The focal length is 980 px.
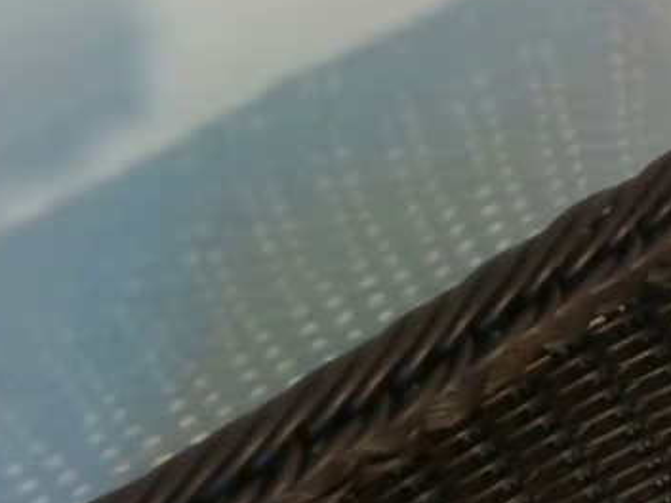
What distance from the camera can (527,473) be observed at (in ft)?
0.989

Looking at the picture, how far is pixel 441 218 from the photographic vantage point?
0.335 m

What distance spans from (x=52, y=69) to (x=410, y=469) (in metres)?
0.162

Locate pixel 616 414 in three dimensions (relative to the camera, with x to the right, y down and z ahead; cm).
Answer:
(8.9, 5.2, 31.3)

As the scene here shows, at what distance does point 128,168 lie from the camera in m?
0.305

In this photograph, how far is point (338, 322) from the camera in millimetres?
317

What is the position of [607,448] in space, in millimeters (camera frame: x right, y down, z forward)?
(85, 62, 311)

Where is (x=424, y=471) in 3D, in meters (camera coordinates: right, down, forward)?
(0.026, 0.066, 0.292)

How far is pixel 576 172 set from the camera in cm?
34.9

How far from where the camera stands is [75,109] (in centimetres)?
30.2

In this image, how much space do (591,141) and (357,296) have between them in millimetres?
103

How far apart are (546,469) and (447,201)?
3.71 inches

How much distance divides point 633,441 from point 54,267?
18.8 cm

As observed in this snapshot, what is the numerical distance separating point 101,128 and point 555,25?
16.1cm

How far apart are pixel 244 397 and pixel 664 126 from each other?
0.588ft

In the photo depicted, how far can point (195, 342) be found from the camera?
30.3cm

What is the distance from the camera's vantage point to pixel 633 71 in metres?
0.355

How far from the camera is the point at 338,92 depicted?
0.328m
